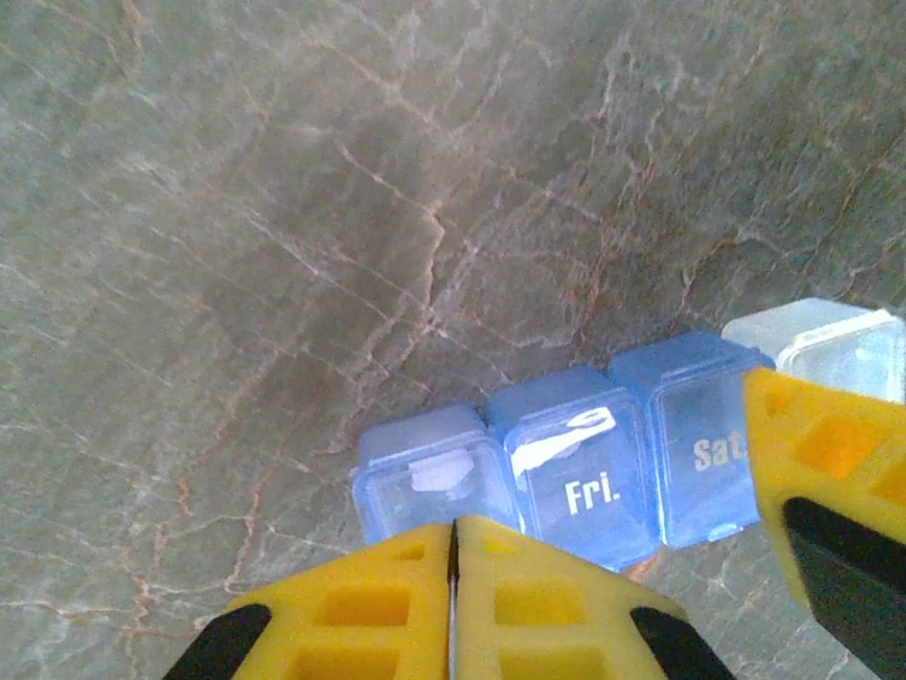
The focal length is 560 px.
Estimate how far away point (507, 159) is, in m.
0.111
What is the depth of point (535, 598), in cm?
6.9
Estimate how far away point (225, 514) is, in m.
0.121
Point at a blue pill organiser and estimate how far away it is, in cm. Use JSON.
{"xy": [687, 376], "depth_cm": 11.0}
